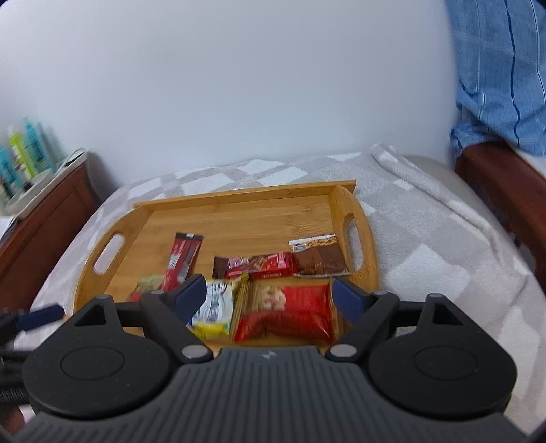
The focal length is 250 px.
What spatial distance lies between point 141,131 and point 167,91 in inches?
5.16

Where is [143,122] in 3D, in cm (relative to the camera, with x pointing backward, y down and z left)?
(-53.8, -23.3, 30.8)

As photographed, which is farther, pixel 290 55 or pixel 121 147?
pixel 121 147

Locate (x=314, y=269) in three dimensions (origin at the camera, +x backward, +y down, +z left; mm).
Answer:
(-242, 50, -43)

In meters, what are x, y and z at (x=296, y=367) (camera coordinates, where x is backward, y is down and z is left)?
(-0.052, 0.035, -0.006)

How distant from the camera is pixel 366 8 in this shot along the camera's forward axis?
34.1 cm

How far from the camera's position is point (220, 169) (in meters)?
0.55

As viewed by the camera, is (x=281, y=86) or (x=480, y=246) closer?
(x=480, y=246)

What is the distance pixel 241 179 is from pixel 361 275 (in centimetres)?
32.9

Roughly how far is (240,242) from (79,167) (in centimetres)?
53.8

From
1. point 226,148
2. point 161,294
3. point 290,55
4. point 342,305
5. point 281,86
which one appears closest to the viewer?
point 161,294

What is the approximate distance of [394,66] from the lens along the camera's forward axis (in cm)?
41.1

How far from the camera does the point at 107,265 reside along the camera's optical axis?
316 mm

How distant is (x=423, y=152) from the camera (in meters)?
0.52

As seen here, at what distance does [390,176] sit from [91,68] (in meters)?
0.72

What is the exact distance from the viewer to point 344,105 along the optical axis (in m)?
0.48

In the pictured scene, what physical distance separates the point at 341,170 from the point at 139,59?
0.50 meters

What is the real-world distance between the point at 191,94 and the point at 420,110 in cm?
50.8

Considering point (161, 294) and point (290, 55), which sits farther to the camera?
point (290, 55)

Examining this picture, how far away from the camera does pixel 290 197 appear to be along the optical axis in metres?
0.37

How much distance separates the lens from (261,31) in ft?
1.32

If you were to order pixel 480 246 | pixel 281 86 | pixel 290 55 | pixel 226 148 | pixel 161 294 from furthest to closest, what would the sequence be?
pixel 226 148 > pixel 281 86 > pixel 290 55 > pixel 480 246 > pixel 161 294

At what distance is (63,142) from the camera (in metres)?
0.57
